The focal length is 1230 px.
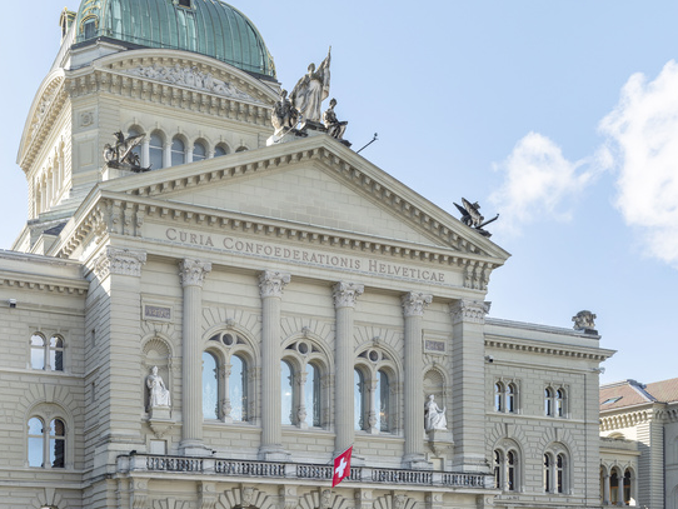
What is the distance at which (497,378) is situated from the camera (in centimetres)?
7227

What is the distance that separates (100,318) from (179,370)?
4318mm

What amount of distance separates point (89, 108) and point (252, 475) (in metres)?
24.6

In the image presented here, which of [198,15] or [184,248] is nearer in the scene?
[184,248]

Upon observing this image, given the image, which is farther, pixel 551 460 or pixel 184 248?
pixel 551 460

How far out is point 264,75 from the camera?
243ft

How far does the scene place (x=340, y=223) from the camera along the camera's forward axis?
5944cm

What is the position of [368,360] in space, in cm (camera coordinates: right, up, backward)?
(144, -525, -6041)

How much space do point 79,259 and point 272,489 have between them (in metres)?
14.6

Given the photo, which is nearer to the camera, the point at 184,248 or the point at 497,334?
the point at 184,248

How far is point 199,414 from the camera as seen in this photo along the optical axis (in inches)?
2123

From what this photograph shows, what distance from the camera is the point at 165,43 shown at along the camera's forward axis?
236 feet

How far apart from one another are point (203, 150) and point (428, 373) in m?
18.8

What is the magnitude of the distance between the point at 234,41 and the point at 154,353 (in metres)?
25.8

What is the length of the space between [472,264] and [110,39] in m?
24.7

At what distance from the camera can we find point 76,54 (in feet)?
228

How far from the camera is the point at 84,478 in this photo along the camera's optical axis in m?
56.1

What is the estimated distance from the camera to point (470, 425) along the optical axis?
61474 mm

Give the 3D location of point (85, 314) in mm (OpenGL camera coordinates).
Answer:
(-12090, -2864, -58028)

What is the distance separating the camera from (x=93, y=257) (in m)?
56.4

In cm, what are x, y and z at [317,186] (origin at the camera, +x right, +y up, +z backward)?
(-107, 324, -5907)
